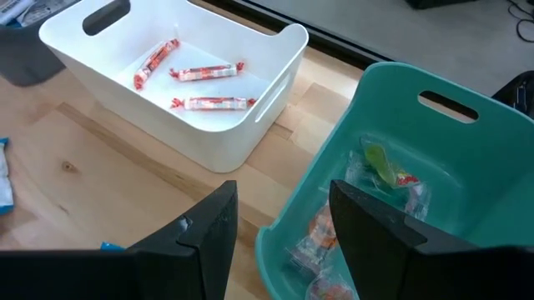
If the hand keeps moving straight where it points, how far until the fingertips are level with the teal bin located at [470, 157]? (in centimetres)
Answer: Close to 11.8 cm.
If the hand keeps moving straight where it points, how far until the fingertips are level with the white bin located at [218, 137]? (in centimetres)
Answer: Close to 7.9 cm.
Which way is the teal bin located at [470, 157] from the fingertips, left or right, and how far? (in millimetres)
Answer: 165 mm right.
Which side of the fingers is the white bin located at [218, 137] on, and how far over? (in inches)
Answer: Roughly 1.7 in left for the white bin located at [218, 137].
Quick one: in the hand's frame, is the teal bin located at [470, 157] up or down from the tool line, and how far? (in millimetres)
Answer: For the arm to point straight at the teal bin located at [470, 157], its up/down shift in the end effector's frame is 33 mm down.
